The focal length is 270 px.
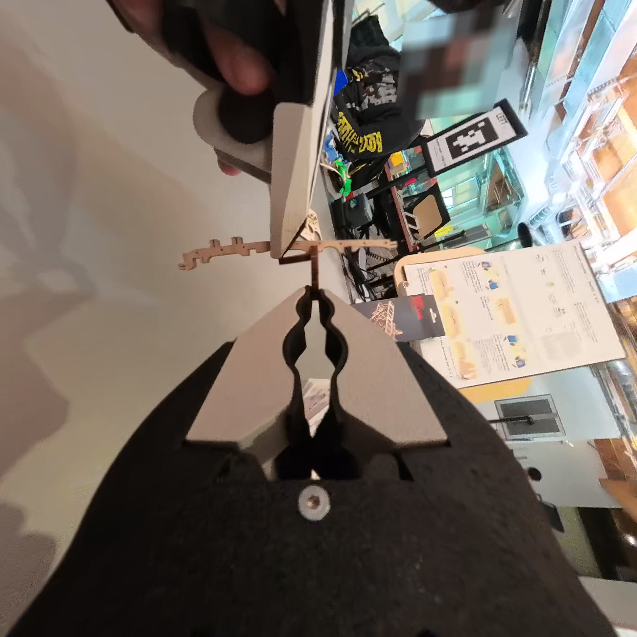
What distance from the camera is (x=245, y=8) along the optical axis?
95 millimetres

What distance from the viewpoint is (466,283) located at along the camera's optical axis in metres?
0.608

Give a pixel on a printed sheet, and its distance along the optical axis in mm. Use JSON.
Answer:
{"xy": [517, 310], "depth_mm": 596}

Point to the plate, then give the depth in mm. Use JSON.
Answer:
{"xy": [315, 272], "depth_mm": 137}

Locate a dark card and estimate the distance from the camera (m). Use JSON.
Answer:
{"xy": [403, 320], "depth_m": 0.536}

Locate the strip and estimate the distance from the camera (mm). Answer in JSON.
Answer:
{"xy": [224, 249], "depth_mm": 139}

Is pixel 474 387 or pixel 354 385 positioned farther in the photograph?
pixel 474 387

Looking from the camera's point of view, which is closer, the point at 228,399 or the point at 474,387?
the point at 228,399

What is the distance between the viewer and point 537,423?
1.686 metres

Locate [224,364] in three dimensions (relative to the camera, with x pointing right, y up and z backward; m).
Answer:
(-0.030, -0.015, -0.086)

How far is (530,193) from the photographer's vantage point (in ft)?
14.942

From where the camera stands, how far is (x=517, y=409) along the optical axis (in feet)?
5.805

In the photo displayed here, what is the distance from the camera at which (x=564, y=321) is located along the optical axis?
59.4 centimetres

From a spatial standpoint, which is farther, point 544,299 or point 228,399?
point 544,299

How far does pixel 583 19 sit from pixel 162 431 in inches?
210.43

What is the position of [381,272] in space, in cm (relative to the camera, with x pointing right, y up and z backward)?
(73.6, 53.8, -312.7)

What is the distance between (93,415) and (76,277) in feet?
0.294

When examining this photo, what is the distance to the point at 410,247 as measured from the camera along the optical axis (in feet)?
7.845

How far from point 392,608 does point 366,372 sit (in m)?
0.051

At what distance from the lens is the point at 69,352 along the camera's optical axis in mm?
162

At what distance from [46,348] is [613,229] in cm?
561.4
